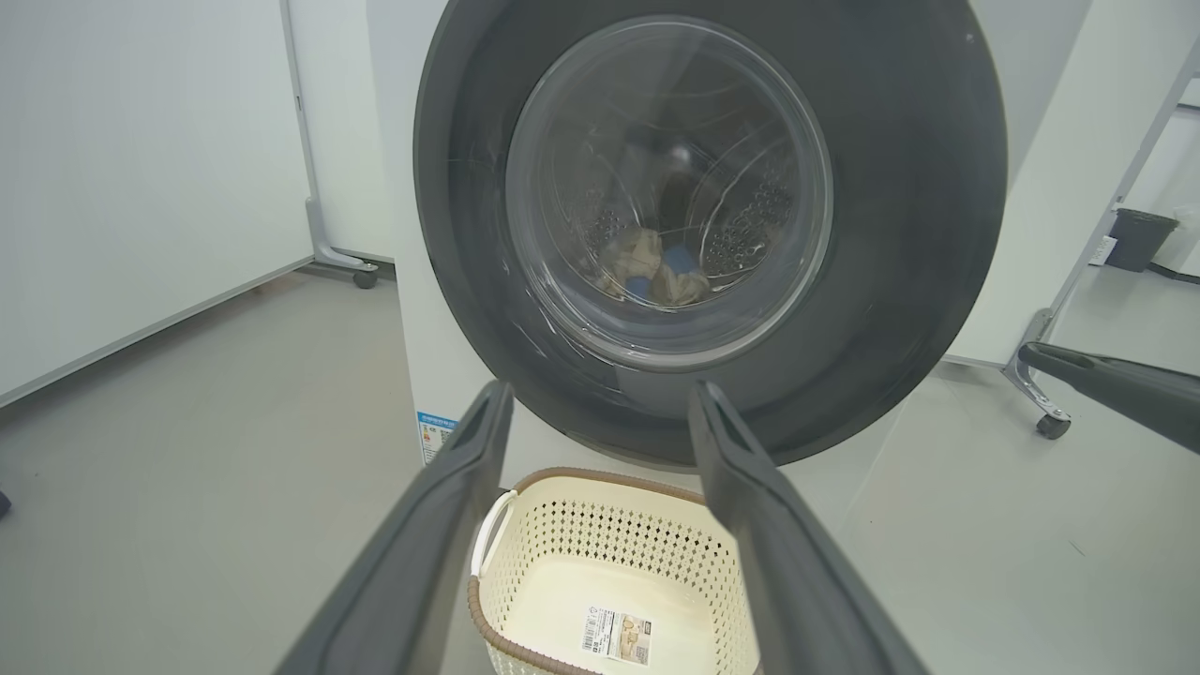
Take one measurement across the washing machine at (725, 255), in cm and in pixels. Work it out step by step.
Actual span ~ 53.4 cm
Edge pixels: (396, 255), (991, 255)
Apparent span = 991 - 396 = 595 px
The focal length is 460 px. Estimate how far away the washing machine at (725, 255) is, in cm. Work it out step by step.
Distance = focal length * actual span / apparent span = 460 * 53.4 / 595 = 41.3 cm
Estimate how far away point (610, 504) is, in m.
0.577
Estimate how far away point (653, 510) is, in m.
0.566
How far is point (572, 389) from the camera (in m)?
0.512
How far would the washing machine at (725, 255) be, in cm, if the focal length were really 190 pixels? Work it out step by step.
Distance = focal length * actual span / apparent span = 190 * 53.4 / 595 = 17.1 cm
